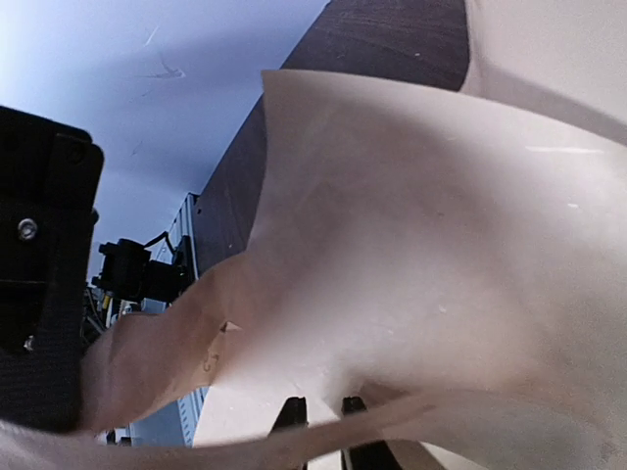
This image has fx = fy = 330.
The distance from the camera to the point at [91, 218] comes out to 9.0 cm.
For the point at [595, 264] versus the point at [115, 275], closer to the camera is the point at [595, 264].
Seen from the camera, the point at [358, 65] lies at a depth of 32.5 cm.
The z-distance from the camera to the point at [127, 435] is 61.7 cm.
